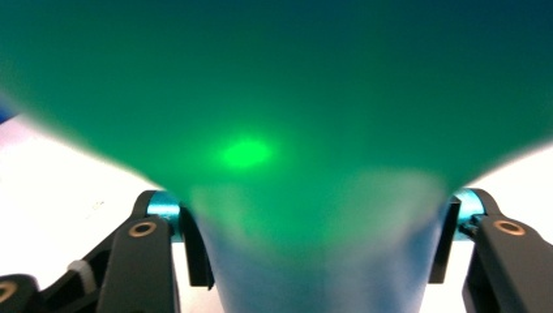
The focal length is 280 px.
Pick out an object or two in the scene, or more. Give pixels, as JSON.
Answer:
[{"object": "bottle", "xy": [261, 118]}]

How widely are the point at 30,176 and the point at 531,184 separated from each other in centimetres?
35.4

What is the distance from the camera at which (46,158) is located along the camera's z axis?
0.236 metres

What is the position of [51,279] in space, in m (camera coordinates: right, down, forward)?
(-0.126, 0.069, 0.158)

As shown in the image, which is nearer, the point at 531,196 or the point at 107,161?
the point at 531,196

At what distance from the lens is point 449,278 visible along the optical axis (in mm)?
138

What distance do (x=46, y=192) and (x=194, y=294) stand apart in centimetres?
15.0

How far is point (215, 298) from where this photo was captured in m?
0.143

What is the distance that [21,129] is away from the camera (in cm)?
27.2

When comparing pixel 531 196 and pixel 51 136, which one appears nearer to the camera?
pixel 531 196

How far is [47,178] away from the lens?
0.718 ft

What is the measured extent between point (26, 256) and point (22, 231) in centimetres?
2.3

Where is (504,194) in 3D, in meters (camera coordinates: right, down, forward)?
(0.137, 0.023, 0.169)

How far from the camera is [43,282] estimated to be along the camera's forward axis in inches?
6.16

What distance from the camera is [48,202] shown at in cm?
20.0

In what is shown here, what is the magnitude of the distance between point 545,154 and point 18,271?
1.108ft

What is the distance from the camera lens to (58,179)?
217 millimetres

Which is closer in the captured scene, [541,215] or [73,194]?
[541,215]
